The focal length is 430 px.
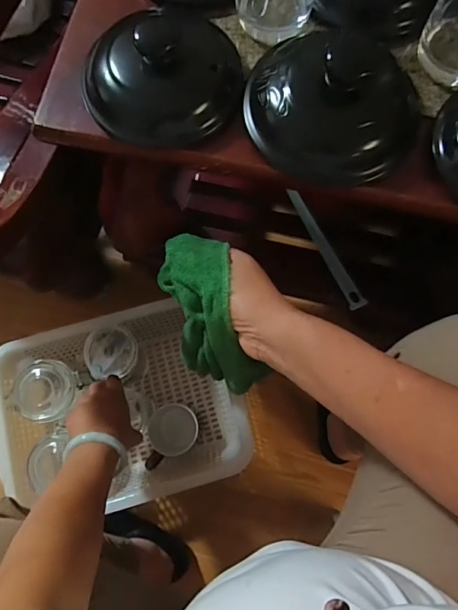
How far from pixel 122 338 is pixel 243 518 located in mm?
390

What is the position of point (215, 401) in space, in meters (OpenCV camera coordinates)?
(-0.025, 0.181, 0.794)

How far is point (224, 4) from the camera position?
1.259 ft

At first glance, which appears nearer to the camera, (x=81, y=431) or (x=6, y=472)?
(x=81, y=431)

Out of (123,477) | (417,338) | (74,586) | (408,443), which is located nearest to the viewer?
(408,443)

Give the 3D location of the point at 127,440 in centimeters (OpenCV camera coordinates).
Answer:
(-14.1, 18.8, 59.3)

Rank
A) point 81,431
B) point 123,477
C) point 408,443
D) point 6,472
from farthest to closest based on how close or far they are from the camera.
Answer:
point 123,477
point 6,472
point 81,431
point 408,443

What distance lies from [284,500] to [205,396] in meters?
0.232

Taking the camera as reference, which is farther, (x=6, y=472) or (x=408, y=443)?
(x=6, y=472)

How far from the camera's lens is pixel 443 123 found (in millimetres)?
338

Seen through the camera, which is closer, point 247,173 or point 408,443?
point 408,443

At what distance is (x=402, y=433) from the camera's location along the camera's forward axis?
0.310m

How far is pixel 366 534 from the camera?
0.420m

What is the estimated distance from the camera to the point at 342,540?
0.443 meters

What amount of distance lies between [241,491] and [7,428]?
412 millimetres

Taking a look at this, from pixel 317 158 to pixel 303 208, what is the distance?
13.06 inches

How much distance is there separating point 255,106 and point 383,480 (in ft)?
1.189

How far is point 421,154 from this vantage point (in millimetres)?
351

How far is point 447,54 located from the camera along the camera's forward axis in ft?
1.192

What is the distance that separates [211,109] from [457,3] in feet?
0.755

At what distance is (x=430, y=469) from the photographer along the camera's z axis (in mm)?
306

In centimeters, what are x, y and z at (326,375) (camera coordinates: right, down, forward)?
(7.4, 5.4, 32.6)

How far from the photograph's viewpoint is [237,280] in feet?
1.119
